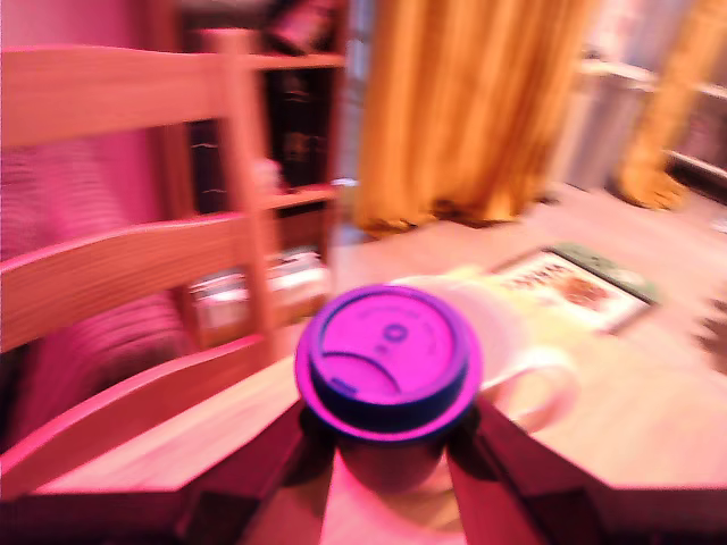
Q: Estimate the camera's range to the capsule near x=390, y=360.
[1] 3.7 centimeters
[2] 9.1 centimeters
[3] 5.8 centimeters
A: [2]
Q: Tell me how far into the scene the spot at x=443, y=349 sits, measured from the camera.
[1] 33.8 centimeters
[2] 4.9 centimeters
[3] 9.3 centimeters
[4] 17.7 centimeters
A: [3]
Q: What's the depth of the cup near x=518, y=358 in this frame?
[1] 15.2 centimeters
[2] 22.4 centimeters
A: [2]
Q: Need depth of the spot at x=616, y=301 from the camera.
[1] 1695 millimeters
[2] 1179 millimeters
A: [1]
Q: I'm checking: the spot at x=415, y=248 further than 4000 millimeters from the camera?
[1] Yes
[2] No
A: [2]
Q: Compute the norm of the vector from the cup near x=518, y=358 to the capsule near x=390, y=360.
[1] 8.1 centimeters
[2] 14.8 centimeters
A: [2]
